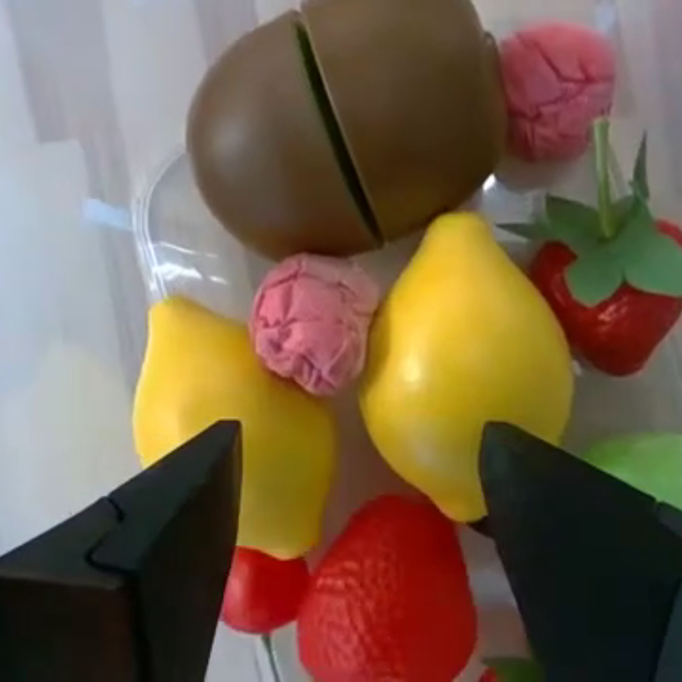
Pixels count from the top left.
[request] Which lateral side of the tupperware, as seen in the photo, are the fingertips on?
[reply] right
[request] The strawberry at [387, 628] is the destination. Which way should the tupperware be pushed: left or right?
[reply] right
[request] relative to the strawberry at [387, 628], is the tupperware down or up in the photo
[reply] up
